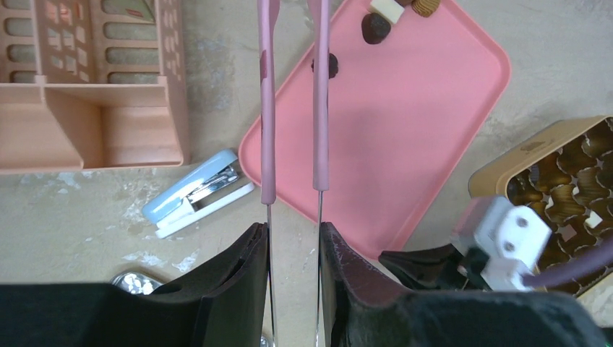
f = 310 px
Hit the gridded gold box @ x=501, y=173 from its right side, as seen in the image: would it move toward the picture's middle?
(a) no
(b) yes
b
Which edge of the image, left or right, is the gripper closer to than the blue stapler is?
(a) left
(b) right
b
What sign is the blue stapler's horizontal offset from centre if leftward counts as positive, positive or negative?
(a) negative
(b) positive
b
